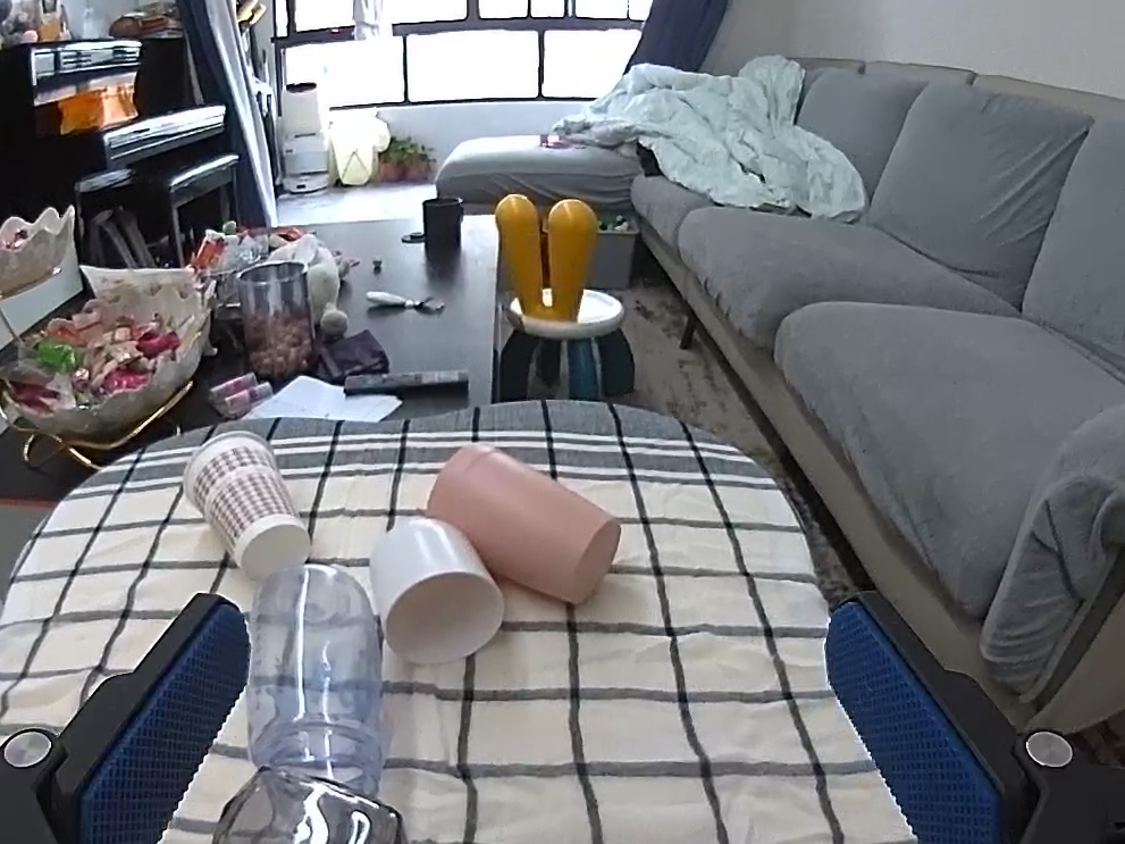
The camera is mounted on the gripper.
> In image pixels, stepping by dx = x of the pink cup at pixel [536, 533] minus x of the brown-patterned paper cup at pixel [233, 482] moves you which way, left or right?
Right.
> From the camera's view, does putting your hand on the right side of the brown-patterned paper cup at pixel [233, 482] and pushing move the brown-patterned paper cup at pixel [233, 482] toward the pink cup at pixel [536, 533]?
No.
